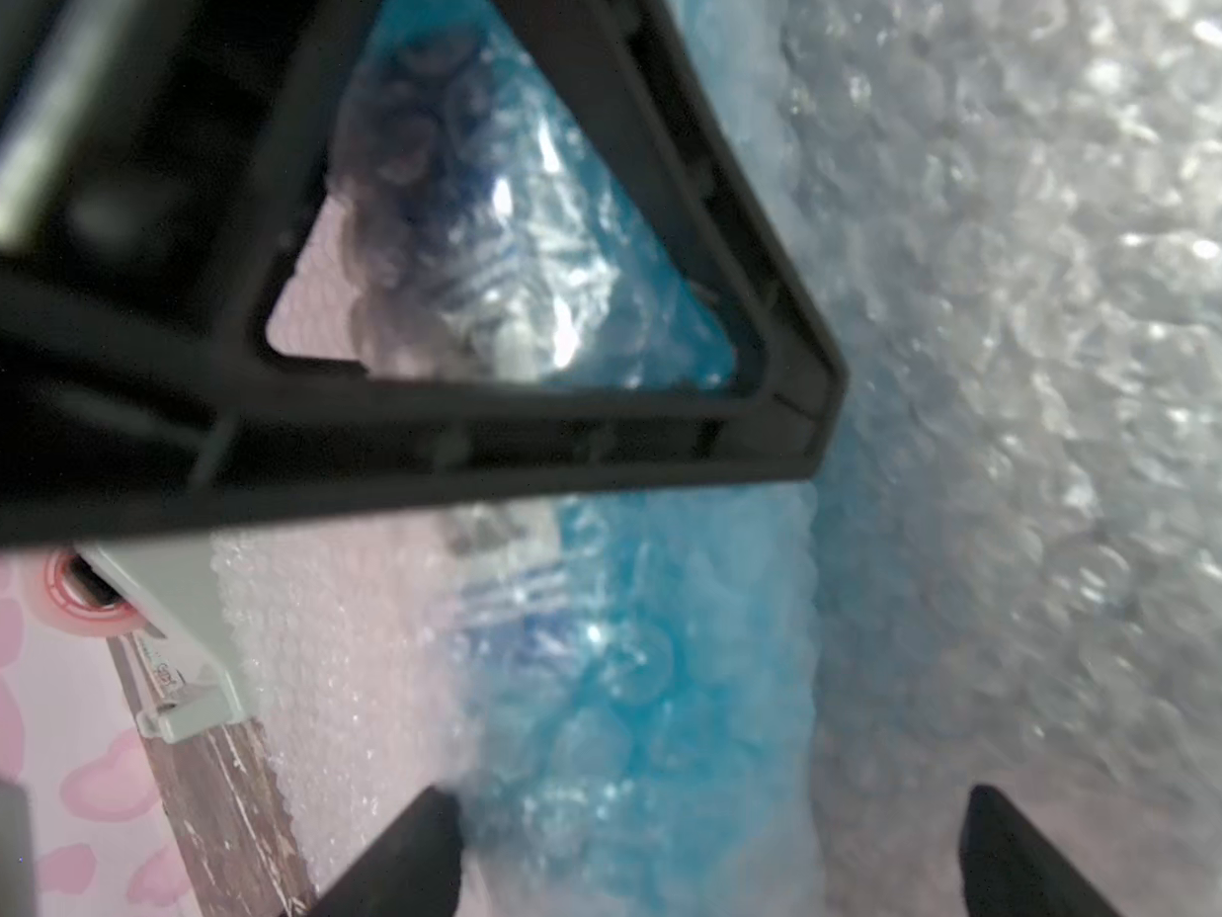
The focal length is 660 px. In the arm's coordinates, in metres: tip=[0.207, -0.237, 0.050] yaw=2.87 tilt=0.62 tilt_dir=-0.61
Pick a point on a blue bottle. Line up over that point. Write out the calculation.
Blue bottle: at (633, 694)
Where the gripper would land: (708, 819)
Offset right in the picture ≈ -0.004 m
Offset up in the picture ≈ 0.025 m
Picture right, in the arm's axes = (cos(yaw), sin(yaw)) = (cos(2.87), sin(2.87)) = (-0.963, 0.268)
Picture up, in the arm's axes = (-sin(yaw), cos(yaw)) = (-0.268, -0.963)
Move = offset right · picture right + offset up · picture up = -0.004 · (-0.963, 0.268) + 0.025 · (-0.268, -0.963) = (-0.003, -0.025) m
New position = tip + move = (0.207, -0.237) + (-0.003, -0.025) = (0.204, -0.262) m
Length of the move = √((-0.003)² + (-0.025)²) = 0.025 m
Lined up to begin with (within 0.02 m)? 0.025 ≥ 0.02, so no
